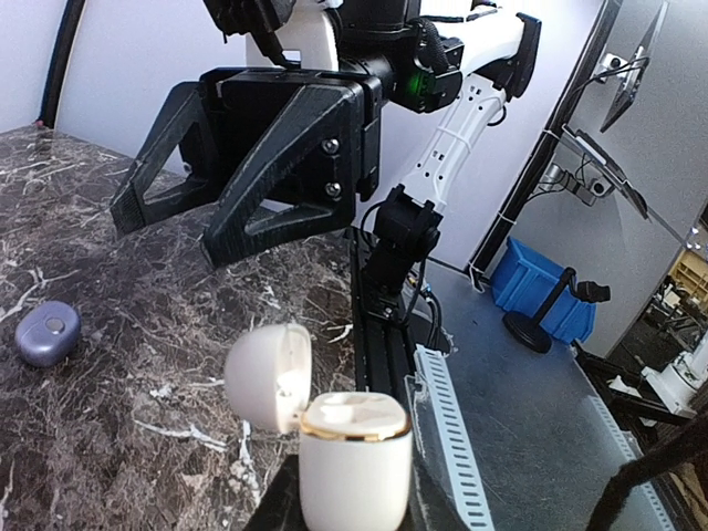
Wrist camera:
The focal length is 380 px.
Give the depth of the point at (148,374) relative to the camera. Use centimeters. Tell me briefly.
From the lens, the point at (148,374) is about 27.1 centimeters away.

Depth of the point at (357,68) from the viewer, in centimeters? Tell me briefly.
The point at (357,68) sits 20.3 centimeters from the camera.

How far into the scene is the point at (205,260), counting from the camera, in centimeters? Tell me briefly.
In this image, the depth of the point at (205,260) is roughly 44.6 centimeters.

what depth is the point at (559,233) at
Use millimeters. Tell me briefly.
Looking through the camera, the point at (559,233) is about 945 millimeters away.

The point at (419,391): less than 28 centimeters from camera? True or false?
False.

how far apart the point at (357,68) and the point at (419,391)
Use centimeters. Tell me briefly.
The point at (357,68) and the point at (419,391) are 32.6 centimeters apart.

